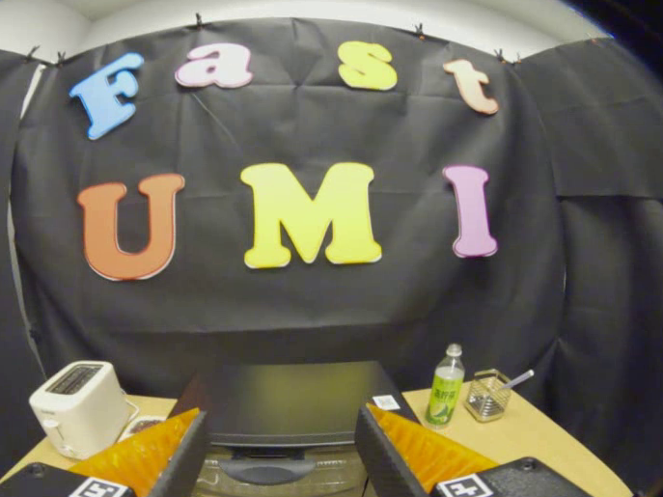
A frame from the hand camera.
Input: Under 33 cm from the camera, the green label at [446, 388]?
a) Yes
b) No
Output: b
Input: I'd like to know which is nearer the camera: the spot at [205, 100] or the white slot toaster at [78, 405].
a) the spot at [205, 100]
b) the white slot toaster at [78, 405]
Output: b
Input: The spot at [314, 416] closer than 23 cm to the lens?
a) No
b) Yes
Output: a
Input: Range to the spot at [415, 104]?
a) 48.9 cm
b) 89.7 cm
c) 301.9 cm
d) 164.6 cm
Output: b
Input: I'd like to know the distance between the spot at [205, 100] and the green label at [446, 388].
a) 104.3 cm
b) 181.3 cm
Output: a
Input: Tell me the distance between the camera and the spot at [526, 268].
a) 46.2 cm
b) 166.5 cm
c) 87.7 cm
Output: c
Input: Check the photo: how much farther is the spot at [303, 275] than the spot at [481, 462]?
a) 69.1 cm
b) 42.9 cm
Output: a
